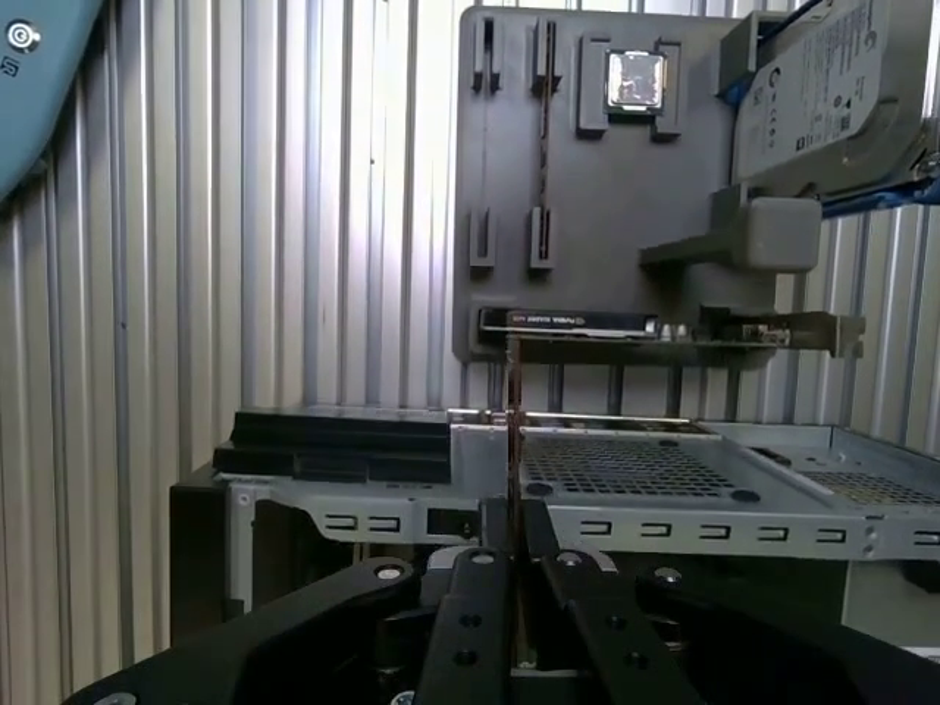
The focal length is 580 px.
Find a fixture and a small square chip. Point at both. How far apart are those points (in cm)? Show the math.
Fixture: pixel (588, 193), depth ≈ 35.8 cm
Small square chip: pixel (635, 77), depth ≈ 34.0 cm
Offset across the image ≈ 6.8 cm
Depth offset = 35.8 - 34.0 = 1.8 cm
Total distance = √(offset across the image² + depth offset²) = √(6.8² + 1.8²) = 7.0 cm
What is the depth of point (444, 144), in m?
0.359
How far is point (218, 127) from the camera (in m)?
0.353
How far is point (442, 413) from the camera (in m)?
0.363
